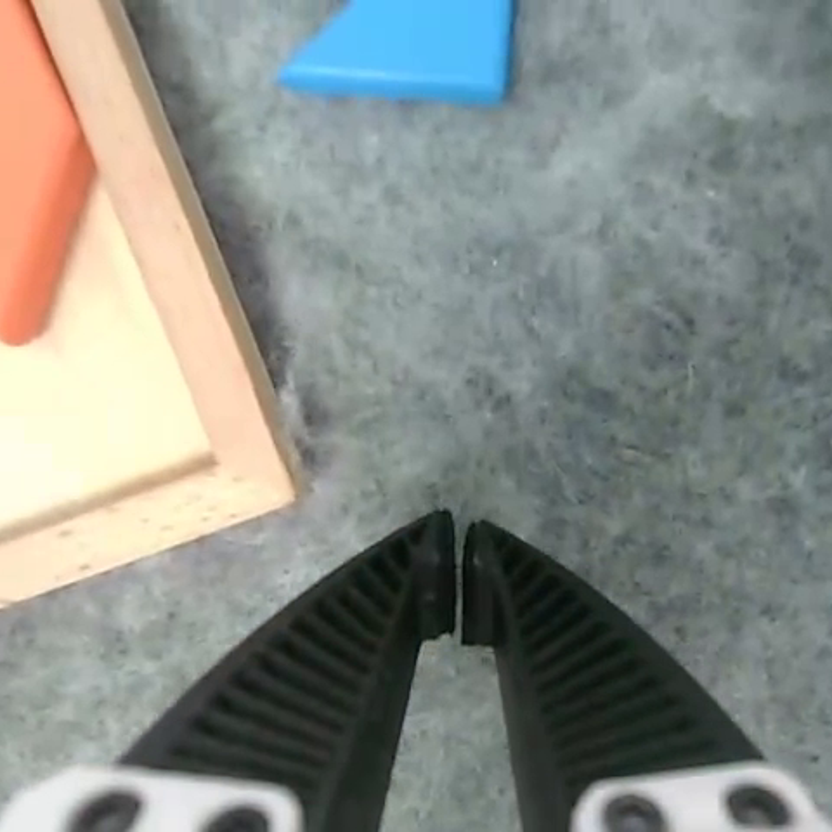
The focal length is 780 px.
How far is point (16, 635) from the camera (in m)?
0.134
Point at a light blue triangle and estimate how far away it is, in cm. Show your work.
Pixel: (420, 44)
Endpoints: (293, 52), (510, 52)
Span in pixels = 510 - 293 = 217 px
Actual span ~ 3.2 cm
Depth = focal length * actual span / span in pixels = 780 * 3.2 / 217 = 11.5 cm
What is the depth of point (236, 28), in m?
0.124
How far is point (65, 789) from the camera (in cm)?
7.0
